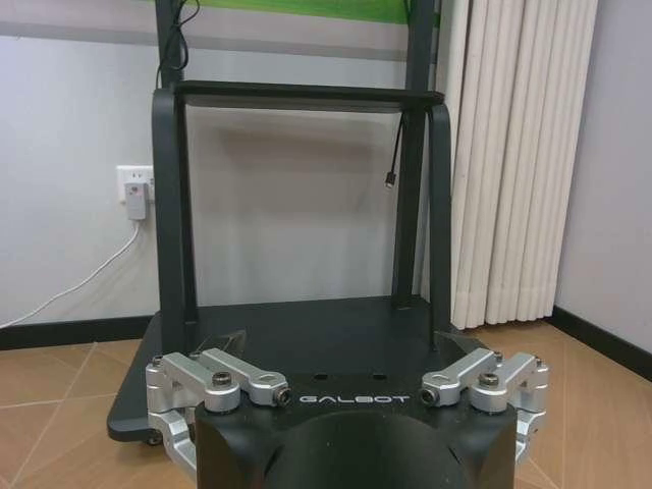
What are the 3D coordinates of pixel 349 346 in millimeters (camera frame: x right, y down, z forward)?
(58, 207, 834)

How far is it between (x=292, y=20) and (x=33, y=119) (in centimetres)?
60.6

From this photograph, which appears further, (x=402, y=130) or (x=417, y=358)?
(x=402, y=130)

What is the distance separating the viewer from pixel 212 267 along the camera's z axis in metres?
1.017

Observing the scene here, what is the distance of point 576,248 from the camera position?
1.057m

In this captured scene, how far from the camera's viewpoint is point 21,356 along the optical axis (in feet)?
3.026

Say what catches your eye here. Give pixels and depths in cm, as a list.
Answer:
- wall socket (122, 175): 90.6 cm
- black stand (296, 214): 103.3 cm

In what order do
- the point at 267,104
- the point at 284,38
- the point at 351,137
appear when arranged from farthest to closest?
the point at 351,137, the point at 284,38, the point at 267,104

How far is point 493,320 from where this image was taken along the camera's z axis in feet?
3.512

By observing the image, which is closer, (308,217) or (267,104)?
(267,104)

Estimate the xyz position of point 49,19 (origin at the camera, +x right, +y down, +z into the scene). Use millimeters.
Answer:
(-553, -463, 802)

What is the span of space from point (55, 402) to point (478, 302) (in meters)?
0.978

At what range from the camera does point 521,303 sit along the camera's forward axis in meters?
1.077

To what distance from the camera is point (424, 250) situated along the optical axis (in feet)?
3.488

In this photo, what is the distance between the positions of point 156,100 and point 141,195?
0.918 ft

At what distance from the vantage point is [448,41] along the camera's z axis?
2.957ft

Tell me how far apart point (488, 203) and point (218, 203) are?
26.17 inches

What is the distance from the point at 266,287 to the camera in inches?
41.92
